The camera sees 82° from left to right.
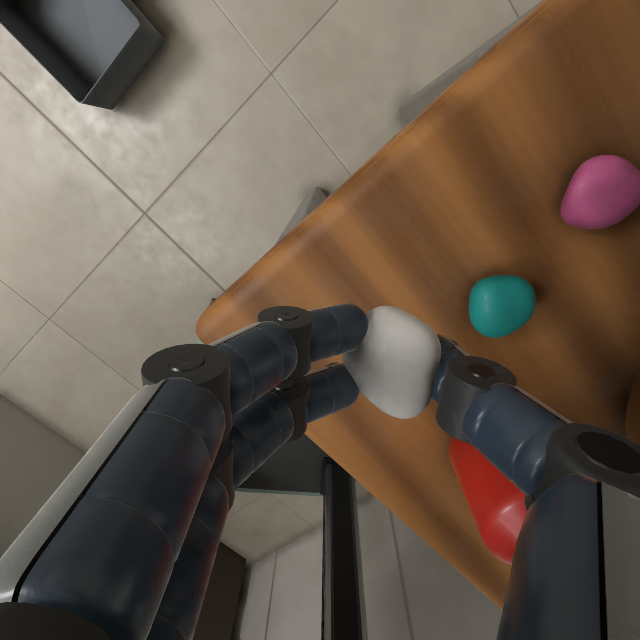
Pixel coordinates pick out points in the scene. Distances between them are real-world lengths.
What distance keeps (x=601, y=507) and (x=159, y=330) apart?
1256 millimetres

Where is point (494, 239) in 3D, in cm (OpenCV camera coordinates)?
(9.6, -4.4, 20.1)

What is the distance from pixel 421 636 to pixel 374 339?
1234 mm

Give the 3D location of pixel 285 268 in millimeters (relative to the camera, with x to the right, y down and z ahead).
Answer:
(-20, -30, 210)

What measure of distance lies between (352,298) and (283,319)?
12.1 centimetres

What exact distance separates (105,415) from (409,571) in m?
1.158

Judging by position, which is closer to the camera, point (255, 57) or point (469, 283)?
point (469, 283)

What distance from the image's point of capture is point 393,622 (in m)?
1.053

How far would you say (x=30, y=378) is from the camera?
49.96 inches

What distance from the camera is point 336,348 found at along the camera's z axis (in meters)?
0.109

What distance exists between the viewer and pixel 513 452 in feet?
0.274

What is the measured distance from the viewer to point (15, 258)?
43.06 inches

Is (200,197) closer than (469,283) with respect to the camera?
No

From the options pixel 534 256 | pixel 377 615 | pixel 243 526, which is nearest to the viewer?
pixel 534 256

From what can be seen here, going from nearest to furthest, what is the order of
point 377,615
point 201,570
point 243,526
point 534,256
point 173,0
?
point 201,570 < point 534,256 < point 173,0 < point 377,615 < point 243,526

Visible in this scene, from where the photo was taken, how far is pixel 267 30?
33.64 inches

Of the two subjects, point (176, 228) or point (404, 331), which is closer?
point (404, 331)

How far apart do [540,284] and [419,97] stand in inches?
25.34

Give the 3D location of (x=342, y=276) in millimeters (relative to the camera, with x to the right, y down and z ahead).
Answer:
(13, -25, 211)

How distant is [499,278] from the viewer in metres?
0.194

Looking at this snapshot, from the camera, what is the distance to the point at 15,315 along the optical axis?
117.1cm

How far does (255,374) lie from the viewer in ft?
0.277

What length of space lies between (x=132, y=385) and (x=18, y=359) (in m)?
0.383
